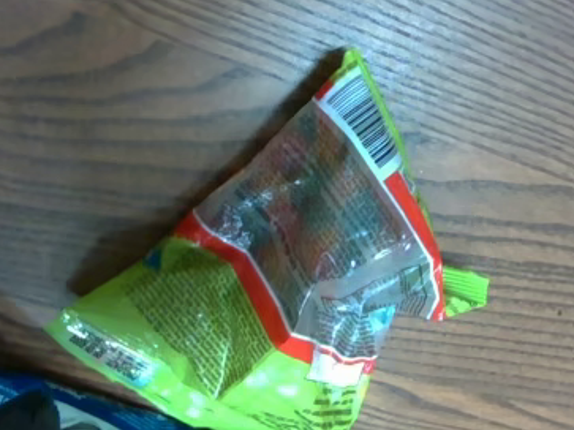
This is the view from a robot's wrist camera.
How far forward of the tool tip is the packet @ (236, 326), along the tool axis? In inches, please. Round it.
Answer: 4
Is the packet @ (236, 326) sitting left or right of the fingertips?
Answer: left
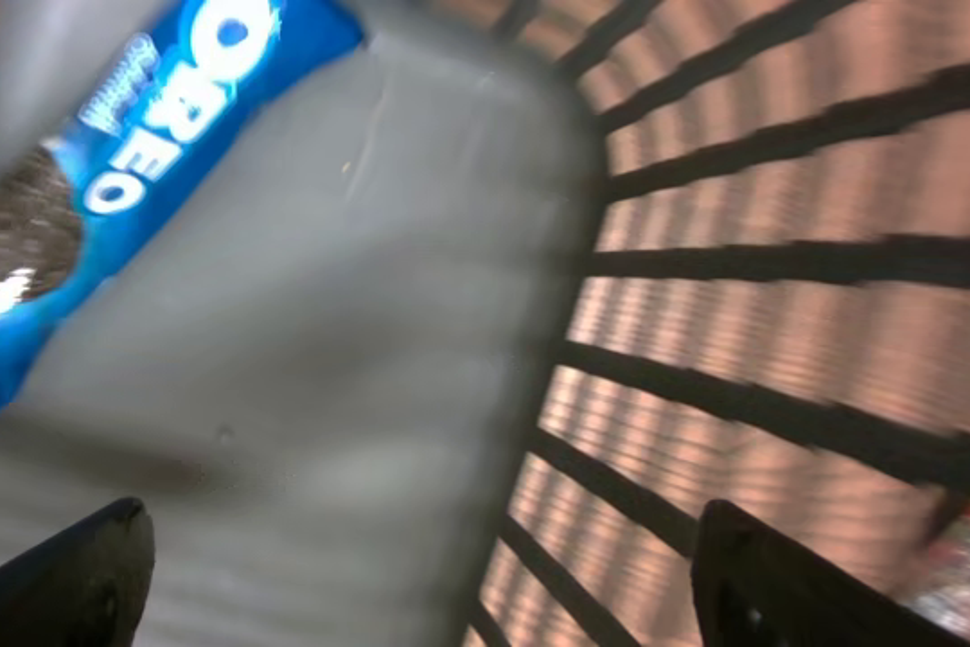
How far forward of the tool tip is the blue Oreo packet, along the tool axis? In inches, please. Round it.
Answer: 5
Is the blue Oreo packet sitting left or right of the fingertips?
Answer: left
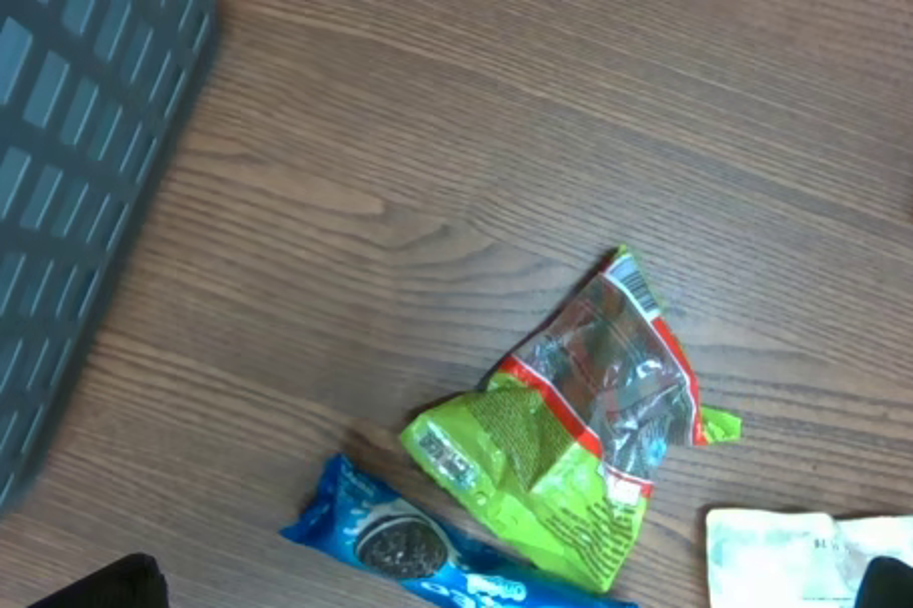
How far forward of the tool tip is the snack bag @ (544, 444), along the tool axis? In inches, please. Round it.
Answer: 9
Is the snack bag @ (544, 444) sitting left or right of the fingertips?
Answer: right
